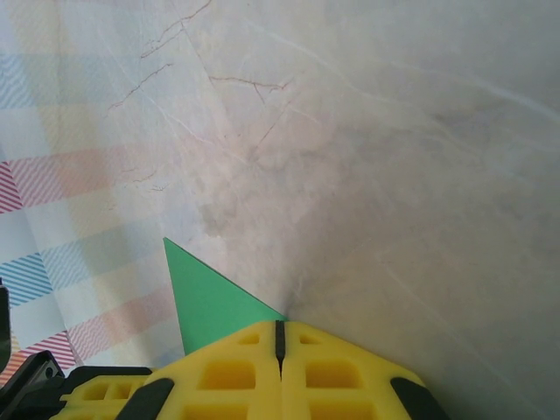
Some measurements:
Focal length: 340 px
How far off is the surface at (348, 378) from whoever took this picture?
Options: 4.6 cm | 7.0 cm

7.0 cm

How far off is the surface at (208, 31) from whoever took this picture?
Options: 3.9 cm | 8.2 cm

8.2 cm

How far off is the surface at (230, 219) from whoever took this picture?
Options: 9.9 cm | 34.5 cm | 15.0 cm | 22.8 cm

9.9 cm

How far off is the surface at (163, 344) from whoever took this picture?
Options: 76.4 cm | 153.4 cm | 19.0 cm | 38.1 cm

19.0 cm

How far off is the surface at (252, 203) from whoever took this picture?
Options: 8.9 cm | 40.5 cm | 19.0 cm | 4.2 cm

8.9 cm

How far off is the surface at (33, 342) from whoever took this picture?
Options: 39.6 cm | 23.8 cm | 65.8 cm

65.8 cm

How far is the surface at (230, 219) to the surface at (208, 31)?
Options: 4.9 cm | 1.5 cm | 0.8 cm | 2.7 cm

4.9 cm

